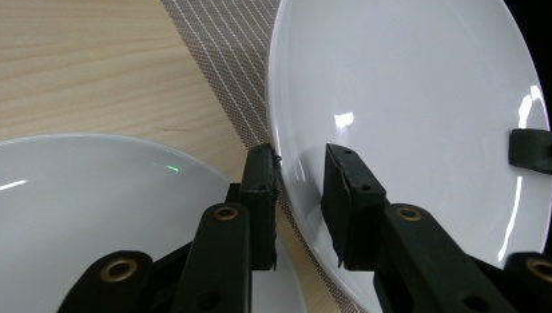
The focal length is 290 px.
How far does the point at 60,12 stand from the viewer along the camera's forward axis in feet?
0.644

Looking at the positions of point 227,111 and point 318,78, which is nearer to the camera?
point 318,78

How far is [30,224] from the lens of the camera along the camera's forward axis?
0.134m

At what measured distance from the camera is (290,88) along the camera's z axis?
11.8 centimetres

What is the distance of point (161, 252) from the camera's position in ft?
0.514

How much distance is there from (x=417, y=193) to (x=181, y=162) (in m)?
0.134

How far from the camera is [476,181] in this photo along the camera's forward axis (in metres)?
0.177

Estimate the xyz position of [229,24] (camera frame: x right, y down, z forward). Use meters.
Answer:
(-0.044, -0.124, 0.273)

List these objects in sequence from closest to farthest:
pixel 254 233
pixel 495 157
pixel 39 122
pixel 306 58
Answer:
pixel 254 233 → pixel 306 58 → pixel 39 122 → pixel 495 157

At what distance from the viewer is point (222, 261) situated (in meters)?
0.057

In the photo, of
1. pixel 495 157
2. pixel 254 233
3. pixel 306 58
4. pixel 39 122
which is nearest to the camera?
pixel 254 233

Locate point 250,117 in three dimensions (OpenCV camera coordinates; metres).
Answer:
(-0.020, -0.032, 0.234)

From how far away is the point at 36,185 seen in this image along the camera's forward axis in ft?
0.446

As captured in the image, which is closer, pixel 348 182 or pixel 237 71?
pixel 348 182

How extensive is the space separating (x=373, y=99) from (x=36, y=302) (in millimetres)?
186

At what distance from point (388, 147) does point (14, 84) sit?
0.212m

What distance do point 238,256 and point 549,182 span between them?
8.74 inches

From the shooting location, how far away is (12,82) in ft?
0.535

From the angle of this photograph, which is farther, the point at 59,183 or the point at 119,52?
the point at 119,52

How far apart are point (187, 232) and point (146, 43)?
0.480ft

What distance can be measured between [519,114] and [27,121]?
0.984 ft

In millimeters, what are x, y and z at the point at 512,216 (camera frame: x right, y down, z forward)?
(148, 37, 179)

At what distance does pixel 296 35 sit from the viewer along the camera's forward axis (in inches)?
4.86
